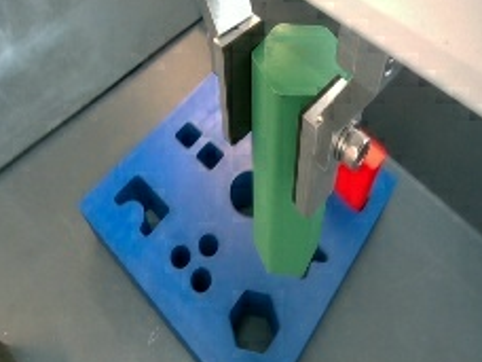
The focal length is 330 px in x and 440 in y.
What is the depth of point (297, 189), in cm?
13.5
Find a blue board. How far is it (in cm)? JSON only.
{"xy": [176, 214], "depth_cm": 31.6}
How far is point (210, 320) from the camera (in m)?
0.277
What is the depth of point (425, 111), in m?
0.366
